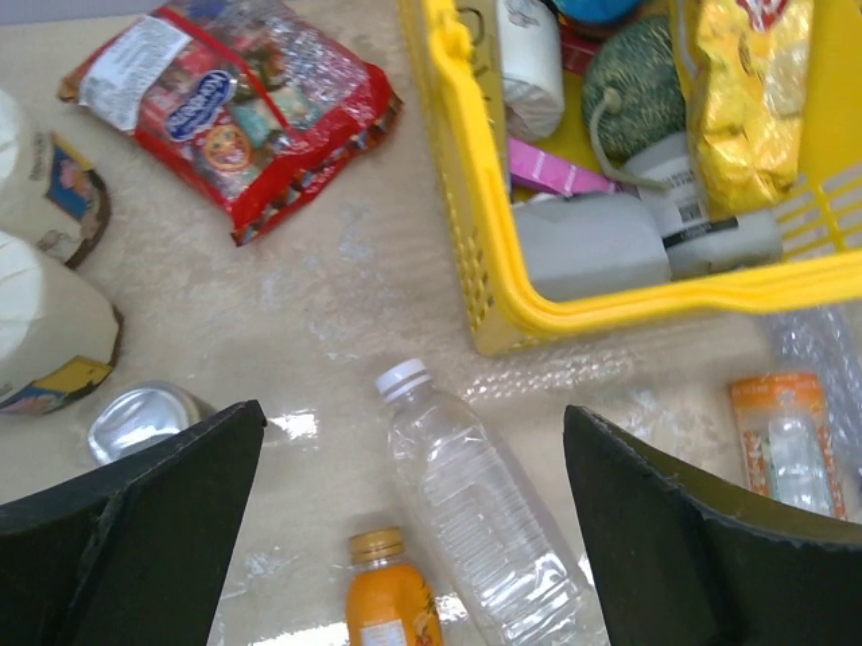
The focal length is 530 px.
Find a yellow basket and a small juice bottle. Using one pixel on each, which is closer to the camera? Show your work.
Yellow basket: at (822, 216), depth ≈ 39.1 cm
Small juice bottle: at (391, 598), depth ≈ 35.4 cm
Compare the depths: 35.4 < 39.1
Answer: small juice bottle
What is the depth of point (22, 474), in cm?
39.8
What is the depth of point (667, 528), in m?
0.084
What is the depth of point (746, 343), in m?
0.481
